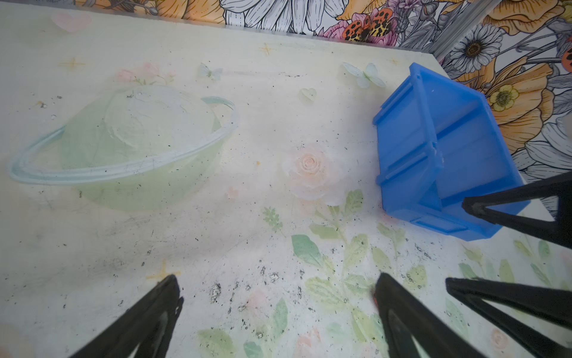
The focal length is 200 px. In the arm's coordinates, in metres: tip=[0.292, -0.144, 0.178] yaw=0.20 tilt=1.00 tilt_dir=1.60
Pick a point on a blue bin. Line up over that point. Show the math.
Blue bin: pixel (427, 115)
Spot straight below the gripper: (241, 292)
Offset right in the picture ≈ 0.240 m
Offset up in the picture ≈ 0.208 m
Picture right, in the arm's axes = (cos(yaw), sin(yaw)) = (cos(0.20), sin(0.20)) = (0.980, 0.199)
Picture up, in the arm's axes = (-sin(yaw), cos(yaw)) = (-0.199, 0.980)
Move = offset right × picture right + offset up × picture up = 0.240 × (0.980, 0.199) + 0.208 × (-0.199, 0.980) = (0.194, 0.252) m
Target = tip + move = (0.292, -0.144) + (0.194, 0.252) = (0.486, 0.108) m
Length of the move = √(0.194² + 0.252²) = 0.318 m
Already lined up (within 0.02 m)? 0.318 ≥ 0.02, so no
